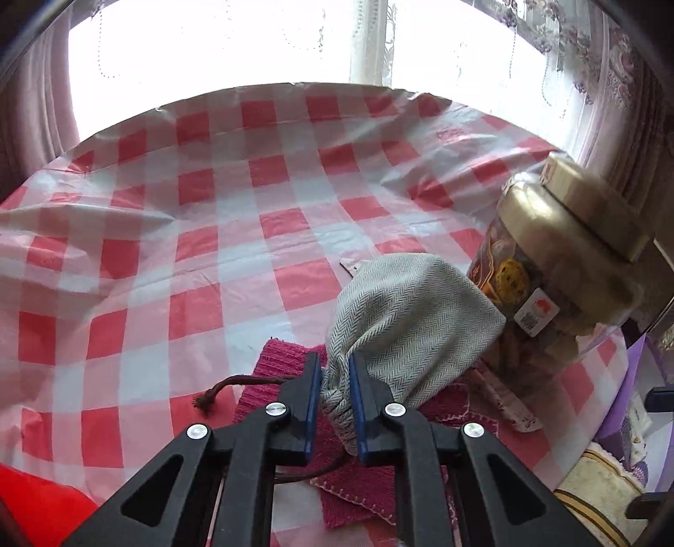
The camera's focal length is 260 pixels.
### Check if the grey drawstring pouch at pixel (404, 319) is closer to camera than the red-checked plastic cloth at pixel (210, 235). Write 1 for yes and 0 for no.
1

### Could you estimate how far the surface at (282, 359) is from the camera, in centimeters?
16.6 centimeters

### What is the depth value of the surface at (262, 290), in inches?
9.5 inches

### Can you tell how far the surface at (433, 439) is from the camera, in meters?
0.063 meters

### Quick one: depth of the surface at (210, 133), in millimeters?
326 millimeters

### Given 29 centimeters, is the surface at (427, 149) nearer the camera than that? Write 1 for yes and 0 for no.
0

